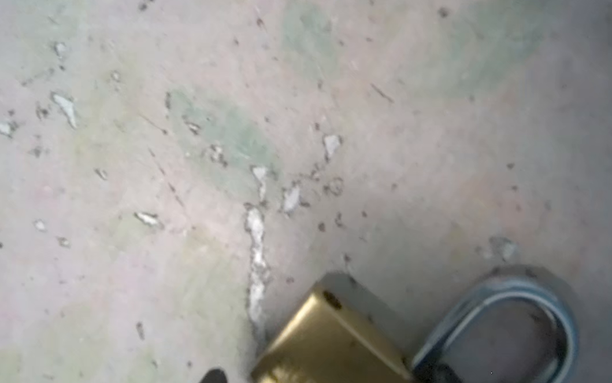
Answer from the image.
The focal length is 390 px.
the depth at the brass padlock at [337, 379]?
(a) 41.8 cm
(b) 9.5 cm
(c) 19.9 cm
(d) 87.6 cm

b

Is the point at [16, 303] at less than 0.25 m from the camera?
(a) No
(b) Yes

b

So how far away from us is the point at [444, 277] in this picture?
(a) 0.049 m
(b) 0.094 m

b

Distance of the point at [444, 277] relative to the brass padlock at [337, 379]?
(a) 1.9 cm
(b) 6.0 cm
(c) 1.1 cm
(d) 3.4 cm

d

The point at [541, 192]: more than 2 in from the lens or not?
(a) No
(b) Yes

b

